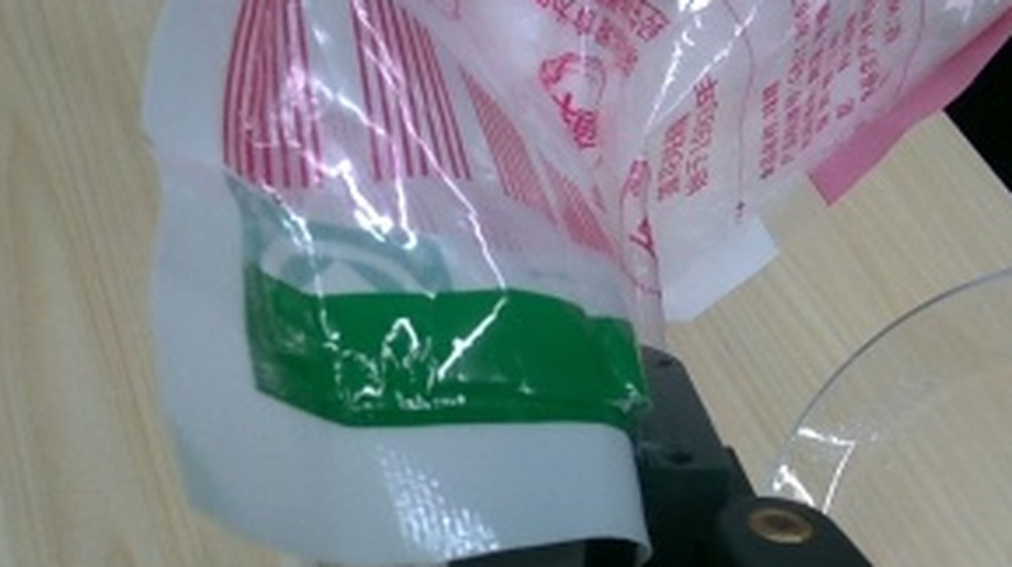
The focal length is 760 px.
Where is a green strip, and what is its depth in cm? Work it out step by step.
Position in the image: (481, 355)
Edges: (250, 341), (641, 376)
Apparent size = sqrt((641 - 250)^2 + (376 - 341)^2) = 393 px
True size ≈ 4.3 cm
Distance from the camera = focal length * true size / apparent size = 760 * 4.3 / 393 = 8.3 cm
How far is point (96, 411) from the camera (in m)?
0.214
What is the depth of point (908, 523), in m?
0.309
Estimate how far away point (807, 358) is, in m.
0.337
